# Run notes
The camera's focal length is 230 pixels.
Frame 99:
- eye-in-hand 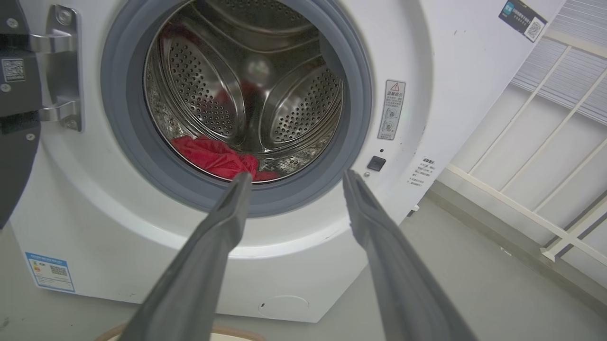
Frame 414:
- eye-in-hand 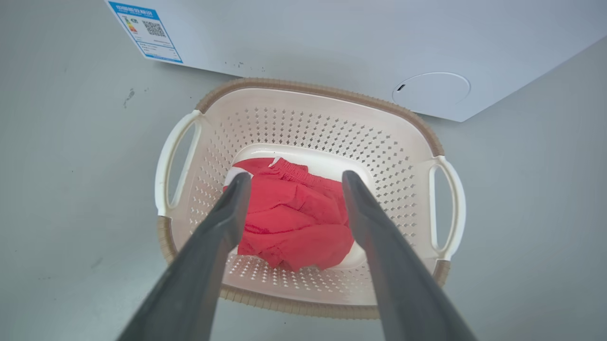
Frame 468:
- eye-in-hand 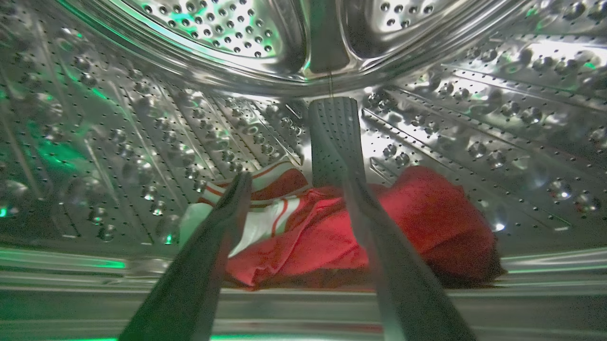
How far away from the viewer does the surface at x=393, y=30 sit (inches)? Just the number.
10.6
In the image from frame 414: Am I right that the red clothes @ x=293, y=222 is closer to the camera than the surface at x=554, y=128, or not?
Yep.
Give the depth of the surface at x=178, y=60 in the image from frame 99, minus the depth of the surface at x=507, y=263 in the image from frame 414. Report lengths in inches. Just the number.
8.4
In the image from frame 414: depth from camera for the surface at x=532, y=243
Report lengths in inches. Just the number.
16.4
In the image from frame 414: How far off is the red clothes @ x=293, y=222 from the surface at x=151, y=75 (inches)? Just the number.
15.4
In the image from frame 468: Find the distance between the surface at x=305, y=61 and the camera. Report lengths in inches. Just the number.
12.5
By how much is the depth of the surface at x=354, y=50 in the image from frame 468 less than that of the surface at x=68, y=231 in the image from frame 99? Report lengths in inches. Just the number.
2.2
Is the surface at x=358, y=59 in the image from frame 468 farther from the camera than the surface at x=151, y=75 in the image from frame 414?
Nope.
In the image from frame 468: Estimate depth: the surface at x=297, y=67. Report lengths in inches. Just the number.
12.9
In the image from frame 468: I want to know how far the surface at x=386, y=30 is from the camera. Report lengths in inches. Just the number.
10.6
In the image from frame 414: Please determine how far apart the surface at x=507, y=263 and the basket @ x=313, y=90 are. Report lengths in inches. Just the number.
18.1
